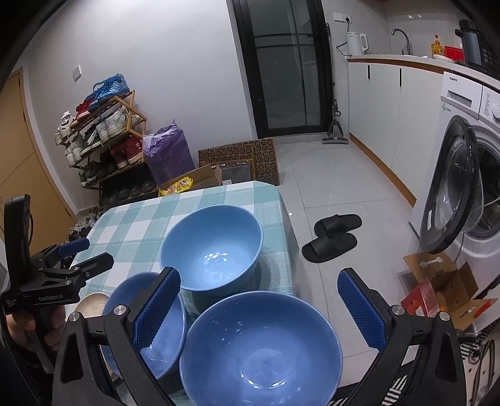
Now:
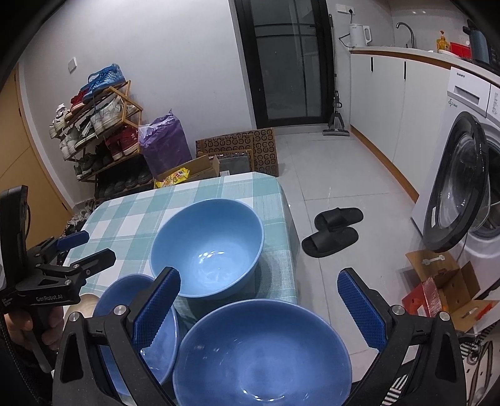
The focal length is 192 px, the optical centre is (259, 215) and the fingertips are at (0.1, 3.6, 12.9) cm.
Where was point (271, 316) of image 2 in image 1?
[269, 307]
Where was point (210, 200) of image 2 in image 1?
[213, 207]
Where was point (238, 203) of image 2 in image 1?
[240, 208]
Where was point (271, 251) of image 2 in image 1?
[270, 253]
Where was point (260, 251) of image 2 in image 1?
[259, 251]
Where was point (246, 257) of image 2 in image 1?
[247, 258]
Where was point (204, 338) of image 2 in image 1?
[208, 328]
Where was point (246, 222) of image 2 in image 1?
[246, 226]
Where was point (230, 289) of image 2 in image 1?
[231, 284]
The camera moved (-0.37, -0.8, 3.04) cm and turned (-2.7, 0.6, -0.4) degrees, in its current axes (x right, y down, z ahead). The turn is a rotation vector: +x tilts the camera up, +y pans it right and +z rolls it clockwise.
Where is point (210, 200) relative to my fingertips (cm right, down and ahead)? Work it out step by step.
In image 1: (213, 207)
Lens distortion: small
Without the rotation = (213, 207) rotated by (2.7, -0.6, 0.4) degrees = (211, 198)
Shift in y = 198 - 200 = -2 px, too small to triangulate
Estimated depth ≈ 30.6 cm
Right of the camera = (x - centre x) * depth / focal length = (210 - 259) * 30.6 / 192 = -7.8 cm
Down from the camera = (y - centre y) * depth / focal length = (200 - 215) * 30.6 / 192 = -2.4 cm
From the fingertips = (right, down, depth) - fingertips = (-7.8, -2.4, 30.6) - (0.1, 3.6, 12.9) = (-7.9, -6.0, 17.7) cm
Between the fingers? no
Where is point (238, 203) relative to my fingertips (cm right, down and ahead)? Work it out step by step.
In image 1: (240, 208)
Lens distortion: small
Without the rotation = (240, 208) rotated by (2.7, -0.6, 0.4) degrees = (238, 199)
Shift in y = 199 - 203 = -4 px, too small to triangulate
Estimated depth ≈ 29.1 cm
Right of the camera = (x - centre x) * depth / focal length = (238 - 259) * 29.1 / 192 = -3.2 cm
Down from the camera = (y - centre y) * depth / focal length = (203 - 215) * 29.1 / 192 = -1.8 cm
From the fingertips = (right, down, depth) - fingertips = (-3.2, -1.8, 29.1) - (0.1, 3.6, 12.9) = (-3.3, -5.4, 16.2) cm
Between the fingers? no
